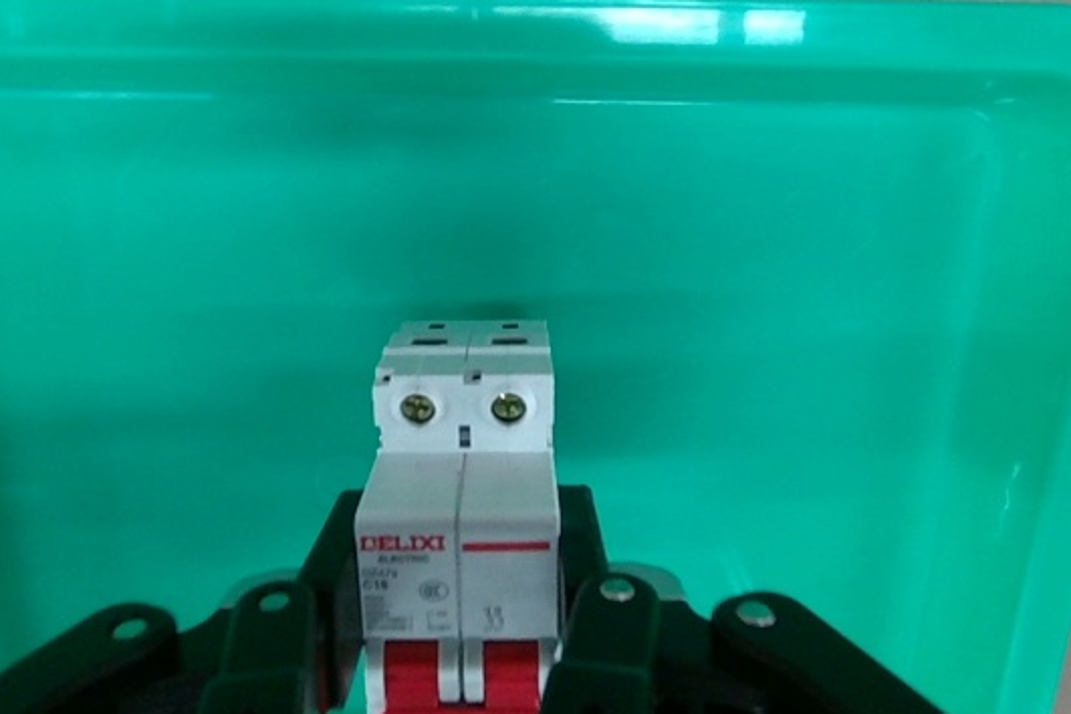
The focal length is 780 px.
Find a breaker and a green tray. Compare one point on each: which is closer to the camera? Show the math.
Breaker: pixel (458, 513), depth ≈ 13.9 cm
Green tray: pixel (829, 251), depth ≈ 20.6 cm
Depths: 13.9 < 20.6
Closer to the camera: breaker
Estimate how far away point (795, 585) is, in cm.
23.3
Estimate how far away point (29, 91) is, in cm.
19.1
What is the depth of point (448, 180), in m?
0.20
